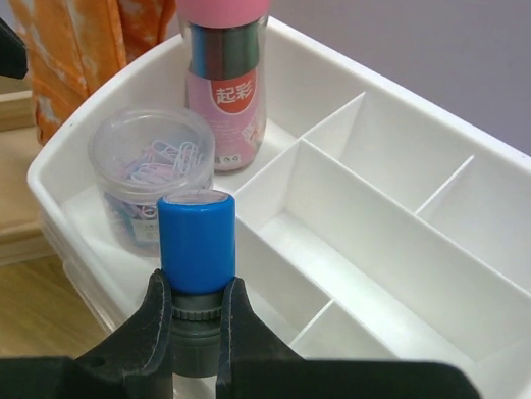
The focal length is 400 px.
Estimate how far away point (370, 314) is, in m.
0.197
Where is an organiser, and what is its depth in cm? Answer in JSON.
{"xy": [390, 221], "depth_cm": 17.9}
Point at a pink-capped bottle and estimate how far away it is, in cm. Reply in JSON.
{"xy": [222, 18], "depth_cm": 16.6}
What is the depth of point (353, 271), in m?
0.210
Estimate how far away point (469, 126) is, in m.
0.191
